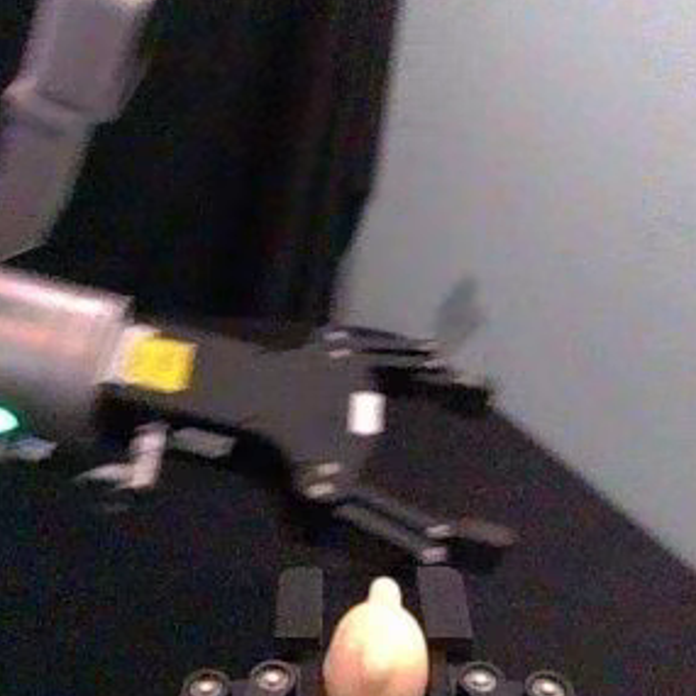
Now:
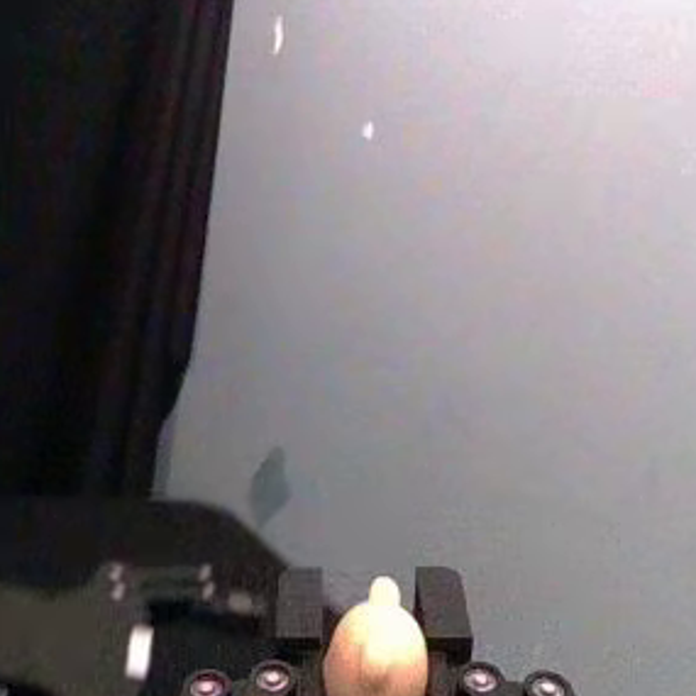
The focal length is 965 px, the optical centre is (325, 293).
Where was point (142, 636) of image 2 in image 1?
[367, 398]
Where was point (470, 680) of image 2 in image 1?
on the gripper
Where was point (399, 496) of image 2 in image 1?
[610, 317]
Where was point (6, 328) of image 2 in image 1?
[188, 150]
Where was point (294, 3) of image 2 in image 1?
out of view
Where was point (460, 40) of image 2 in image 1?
out of view
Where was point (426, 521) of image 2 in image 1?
[641, 342]
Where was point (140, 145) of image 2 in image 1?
out of view
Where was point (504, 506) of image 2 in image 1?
out of view
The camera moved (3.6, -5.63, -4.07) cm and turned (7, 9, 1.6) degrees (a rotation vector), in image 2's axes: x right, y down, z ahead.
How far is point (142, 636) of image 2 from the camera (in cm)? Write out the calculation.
In image 1: (367, 398)
Lens distortion: small
Corrected for the turn = (367, 398) rotated by (-7, -9, -1.6) degrees = (219, 522)
Parallax in y = 522 - 636 = -114 px
Pixels from centre = 522 - 293 = 229 px
Depth = (focal length * move down - pixels from centre * move ahead) / parallax = (965 * (-5.63) - 229 * (-4.07)) / (-114) = (-5432.95 - (-932.03)) / (-114) = -4500.92 / (-114) = 39.5 cm
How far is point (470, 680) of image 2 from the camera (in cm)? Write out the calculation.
In image 1: it moves with the camera, so can't triangulate
Estimated depth: about 13.7 cm
